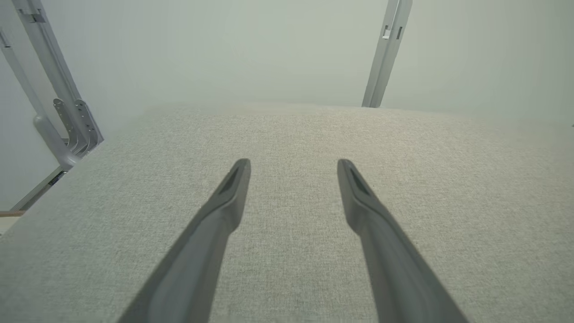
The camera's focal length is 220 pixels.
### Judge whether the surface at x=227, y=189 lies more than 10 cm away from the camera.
no

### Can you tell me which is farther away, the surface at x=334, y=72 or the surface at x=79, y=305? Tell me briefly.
The surface at x=334, y=72.

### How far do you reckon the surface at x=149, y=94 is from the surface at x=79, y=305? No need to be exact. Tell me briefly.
70 cm

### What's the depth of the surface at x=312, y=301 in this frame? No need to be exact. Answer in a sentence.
Its depth is about 16 cm.

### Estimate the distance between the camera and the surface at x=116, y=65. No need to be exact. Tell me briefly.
About 65 cm.

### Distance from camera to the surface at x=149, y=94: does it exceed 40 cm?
yes

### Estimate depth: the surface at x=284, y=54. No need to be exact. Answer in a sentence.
It's about 67 cm away.

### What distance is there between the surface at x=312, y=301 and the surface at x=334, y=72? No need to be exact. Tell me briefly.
67 cm or so.

